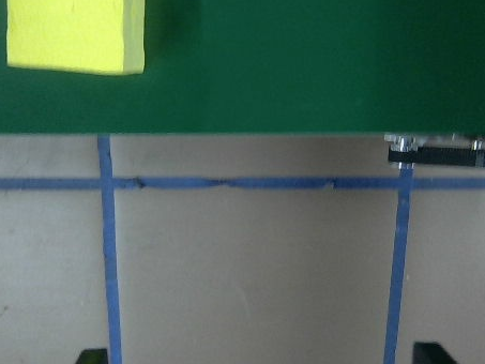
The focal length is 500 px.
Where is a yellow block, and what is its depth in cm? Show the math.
Position in the image: (73, 3)
Edges: (7, 2), (145, 7)
Size in the image = √((145 − 7)² + (7 − 2)²) = 138 px
True size ≈ 7.6 cm
Distance = focal length × true size ÷ size in the image = 500 × 7.6 ÷ 138 = 27.5 cm
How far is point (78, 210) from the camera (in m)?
0.404
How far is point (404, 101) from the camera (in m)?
0.308
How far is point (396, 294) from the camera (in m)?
0.416
